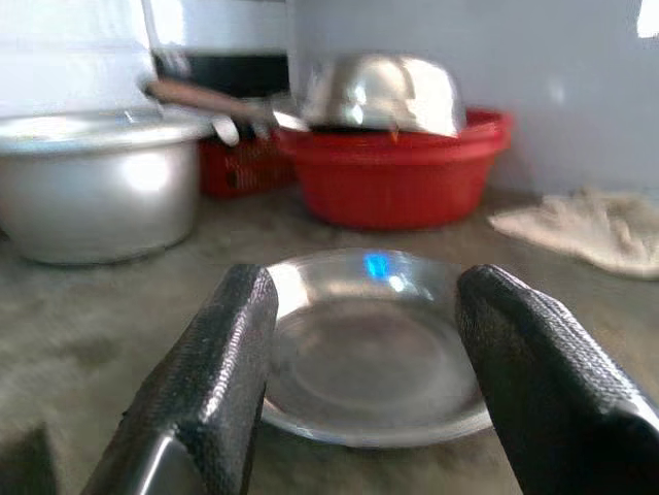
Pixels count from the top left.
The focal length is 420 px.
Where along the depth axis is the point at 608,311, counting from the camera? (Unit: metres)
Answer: 0.297 m
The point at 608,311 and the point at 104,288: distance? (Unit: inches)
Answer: 15.8 in
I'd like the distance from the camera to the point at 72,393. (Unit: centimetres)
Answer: 23.8 cm
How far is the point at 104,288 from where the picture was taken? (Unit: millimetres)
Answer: 360 mm
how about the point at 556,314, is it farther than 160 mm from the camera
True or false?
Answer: False
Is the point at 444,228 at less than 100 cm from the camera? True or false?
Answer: True
